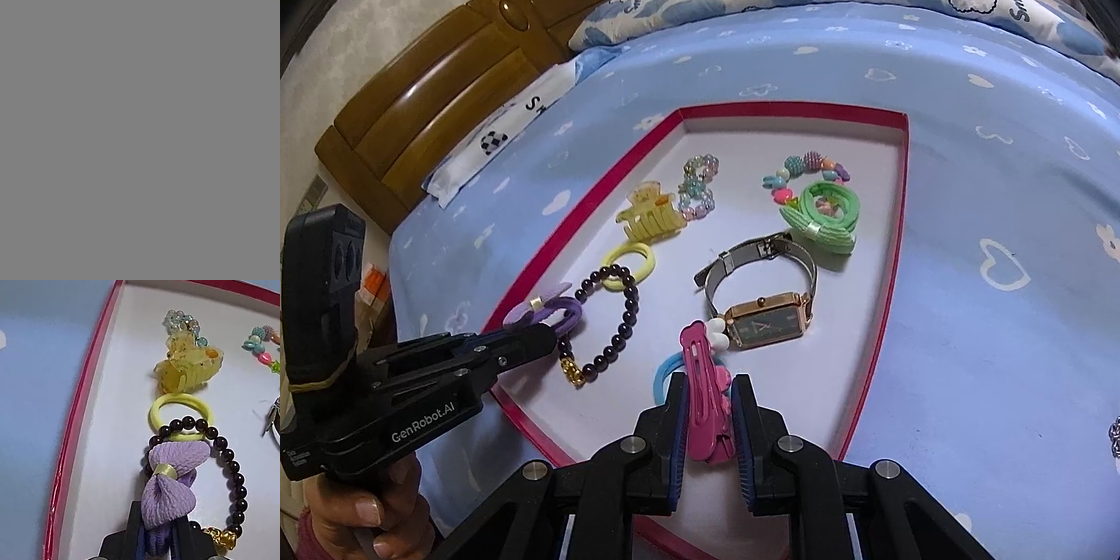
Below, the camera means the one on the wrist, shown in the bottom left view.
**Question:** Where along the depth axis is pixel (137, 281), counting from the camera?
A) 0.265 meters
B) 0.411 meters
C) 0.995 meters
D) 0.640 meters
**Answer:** A

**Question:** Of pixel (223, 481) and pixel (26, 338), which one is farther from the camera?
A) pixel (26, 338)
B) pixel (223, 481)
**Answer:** A

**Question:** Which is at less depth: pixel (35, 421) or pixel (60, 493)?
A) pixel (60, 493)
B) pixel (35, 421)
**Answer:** A

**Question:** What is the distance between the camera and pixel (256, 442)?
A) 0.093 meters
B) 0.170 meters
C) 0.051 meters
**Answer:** B

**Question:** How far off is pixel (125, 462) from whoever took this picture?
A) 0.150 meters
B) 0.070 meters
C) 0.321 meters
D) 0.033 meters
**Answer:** A

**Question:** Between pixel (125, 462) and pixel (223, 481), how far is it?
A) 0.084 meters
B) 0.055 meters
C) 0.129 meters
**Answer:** B

